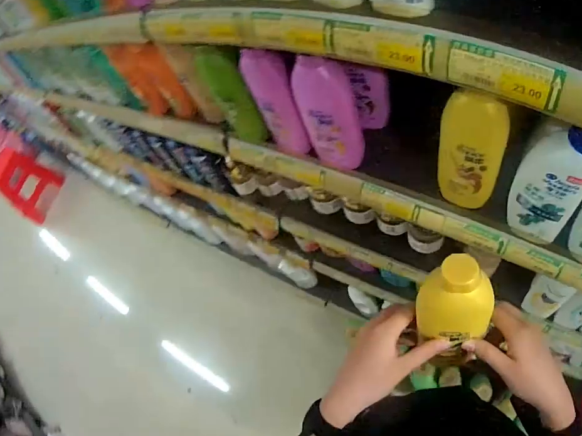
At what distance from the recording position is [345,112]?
45.3 centimetres

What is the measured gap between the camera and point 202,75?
0.551m

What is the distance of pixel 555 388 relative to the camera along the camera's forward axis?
10.95 inches

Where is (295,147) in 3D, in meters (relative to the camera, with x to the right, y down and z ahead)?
(0.005, -0.105, 0.574)

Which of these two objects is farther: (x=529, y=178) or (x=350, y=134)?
(x=350, y=134)

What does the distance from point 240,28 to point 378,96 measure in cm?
23.3

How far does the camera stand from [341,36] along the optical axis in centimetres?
30.1

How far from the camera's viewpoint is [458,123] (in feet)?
1.165

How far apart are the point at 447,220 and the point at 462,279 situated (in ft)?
0.734

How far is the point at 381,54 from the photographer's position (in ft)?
0.952

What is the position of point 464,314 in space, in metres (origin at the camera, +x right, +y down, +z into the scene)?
(0.149, 0.083, 0.301)

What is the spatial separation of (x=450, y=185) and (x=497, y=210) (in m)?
0.069

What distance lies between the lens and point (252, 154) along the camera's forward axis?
635mm

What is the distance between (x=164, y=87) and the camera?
0.654 metres

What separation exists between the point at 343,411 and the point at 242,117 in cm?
43.5

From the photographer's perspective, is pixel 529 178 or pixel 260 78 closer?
pixel 529 178

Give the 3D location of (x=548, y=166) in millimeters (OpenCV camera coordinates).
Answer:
(243, -54, 307)

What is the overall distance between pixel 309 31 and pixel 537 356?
0.371 metres

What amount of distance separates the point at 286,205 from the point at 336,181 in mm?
322

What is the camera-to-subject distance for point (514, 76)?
0.233m
